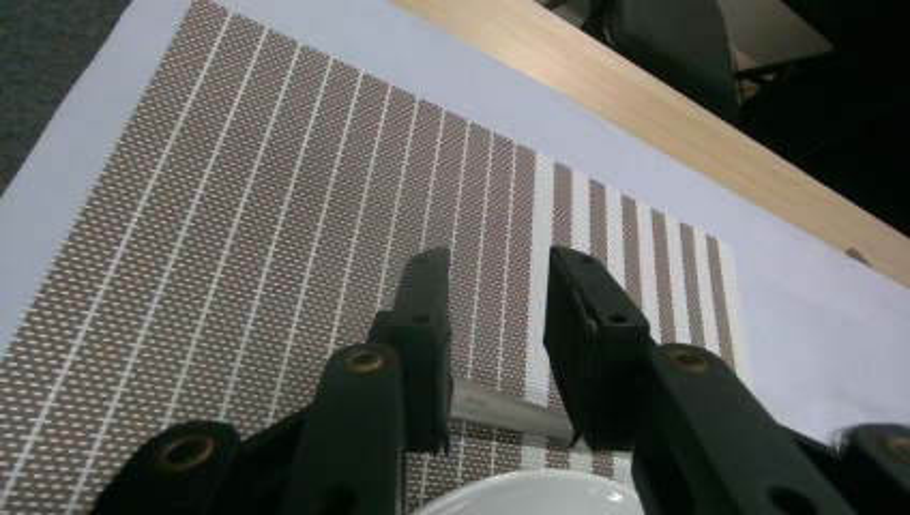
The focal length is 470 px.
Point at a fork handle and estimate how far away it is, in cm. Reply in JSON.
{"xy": [505, 410], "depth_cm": 17.1}
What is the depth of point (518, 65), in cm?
27.7
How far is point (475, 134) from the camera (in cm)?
21.3
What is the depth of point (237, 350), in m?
0.136
